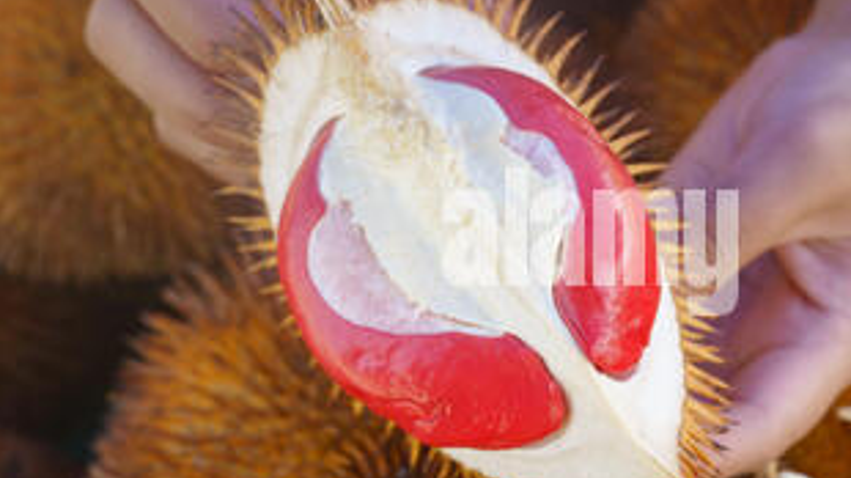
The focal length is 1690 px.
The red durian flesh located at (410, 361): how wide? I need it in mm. It measures about 24 millimetres.
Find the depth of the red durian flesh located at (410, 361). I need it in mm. Roughly 351 millimetres.
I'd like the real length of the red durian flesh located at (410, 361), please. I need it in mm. About 69 millimetres.
